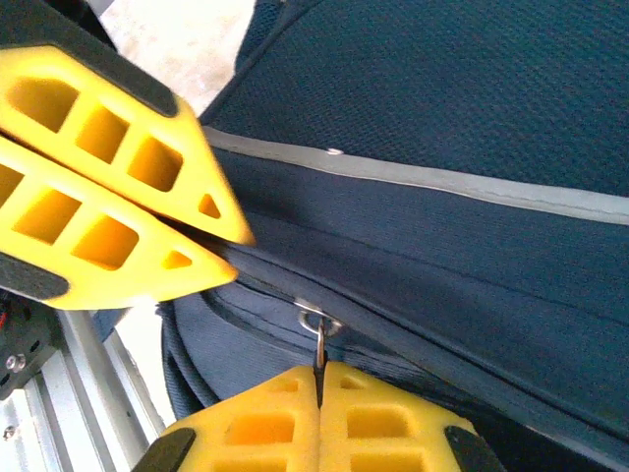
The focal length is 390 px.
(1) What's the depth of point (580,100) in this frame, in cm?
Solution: 9.2 centimetres
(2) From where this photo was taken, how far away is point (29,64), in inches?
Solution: 2.9 inches
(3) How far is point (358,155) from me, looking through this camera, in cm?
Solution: 11.6 centimetres
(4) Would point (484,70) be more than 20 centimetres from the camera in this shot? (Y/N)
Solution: N
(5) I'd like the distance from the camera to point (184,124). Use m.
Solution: 0.086 metres
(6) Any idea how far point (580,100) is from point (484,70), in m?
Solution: 0.026 metres
